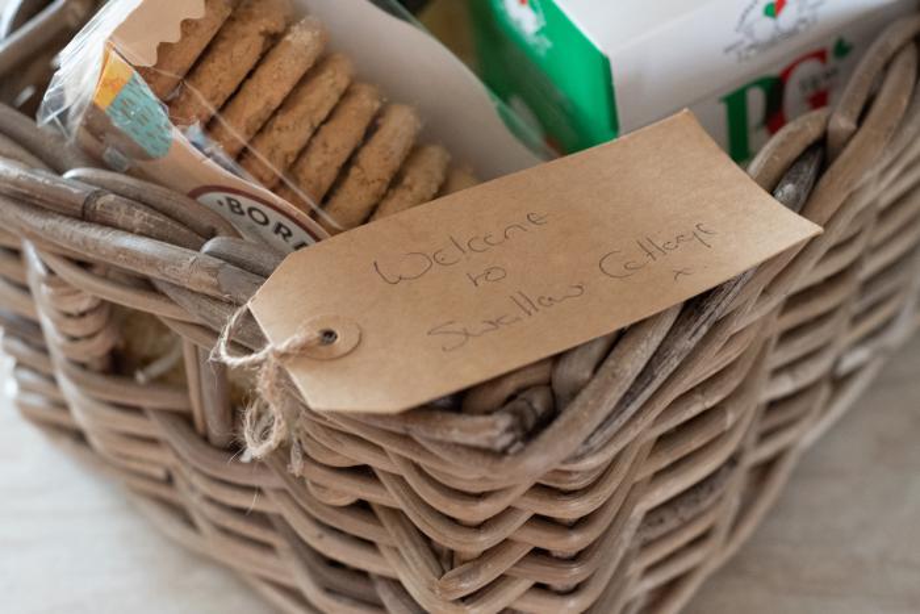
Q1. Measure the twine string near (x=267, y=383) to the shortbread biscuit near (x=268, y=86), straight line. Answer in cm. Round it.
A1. About 11 centimetres

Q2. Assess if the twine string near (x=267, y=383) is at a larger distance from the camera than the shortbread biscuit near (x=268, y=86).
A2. No

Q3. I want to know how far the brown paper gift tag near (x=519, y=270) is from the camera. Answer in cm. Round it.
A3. About 46 centimetres

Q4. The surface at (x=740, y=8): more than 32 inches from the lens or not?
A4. No

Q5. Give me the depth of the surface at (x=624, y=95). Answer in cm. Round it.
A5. About 54 centimetres

